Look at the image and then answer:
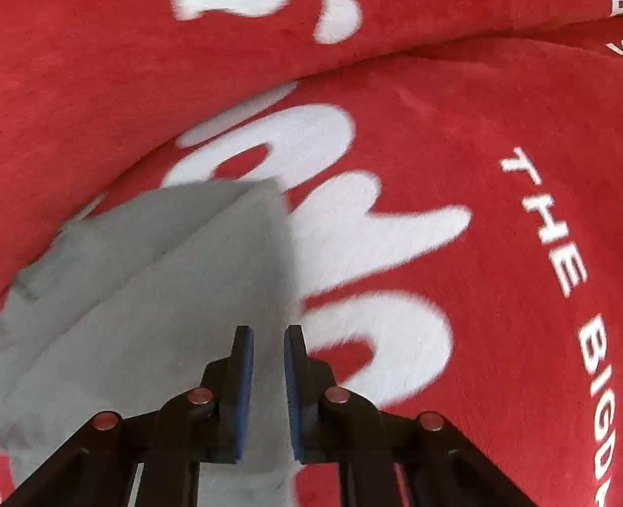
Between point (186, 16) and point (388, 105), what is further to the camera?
point (388, 105)

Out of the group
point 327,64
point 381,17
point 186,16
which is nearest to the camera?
point 186,16

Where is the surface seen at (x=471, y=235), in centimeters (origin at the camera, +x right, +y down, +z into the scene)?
(10.3, -1.1, 18.0)

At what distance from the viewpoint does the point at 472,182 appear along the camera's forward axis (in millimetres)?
189

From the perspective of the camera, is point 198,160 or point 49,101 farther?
point 198,160

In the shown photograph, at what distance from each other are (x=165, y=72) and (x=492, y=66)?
0.822 ft

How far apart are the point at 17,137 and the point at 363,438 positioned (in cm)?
23.7

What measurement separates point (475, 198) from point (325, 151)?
0.11 m

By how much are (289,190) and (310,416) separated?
0.526ft

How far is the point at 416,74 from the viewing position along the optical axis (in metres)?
0.22

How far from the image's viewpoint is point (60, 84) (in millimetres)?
111

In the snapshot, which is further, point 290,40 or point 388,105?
point 388,105

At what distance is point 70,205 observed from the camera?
213 mm

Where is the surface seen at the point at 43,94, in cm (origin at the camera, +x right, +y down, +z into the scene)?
(-14.7, -9.3, 10.9)

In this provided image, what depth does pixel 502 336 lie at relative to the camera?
6.27 inches

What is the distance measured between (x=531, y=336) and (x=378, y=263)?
11.4cm

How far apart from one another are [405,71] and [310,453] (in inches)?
10.37

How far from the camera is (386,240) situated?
0.622 ft

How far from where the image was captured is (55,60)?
3.85 inches

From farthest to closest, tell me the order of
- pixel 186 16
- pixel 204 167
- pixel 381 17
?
pixel 204 167 → pixel 381 17 → pixel 186 16

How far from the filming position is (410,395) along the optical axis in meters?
0.16

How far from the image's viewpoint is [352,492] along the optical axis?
0.165ft

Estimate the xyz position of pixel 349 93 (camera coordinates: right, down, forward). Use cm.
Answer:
(3.3, -12.5, 22.3)
